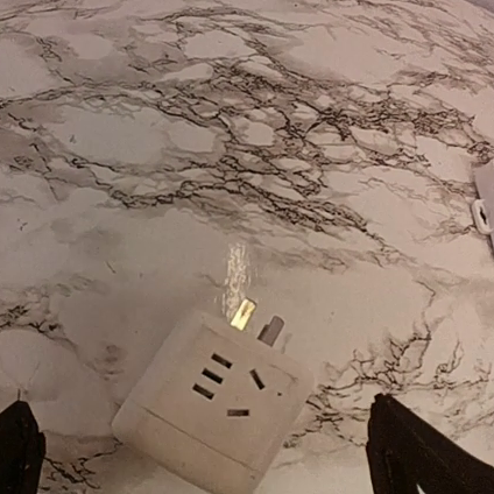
For the fingertips to be even with the white plug at column 211, row 411, the arm must advance 2.4 centimeters.
The arm's lateral step to align the jaws with the white plug at column 211, row 411 is 0.3 centimeters right.
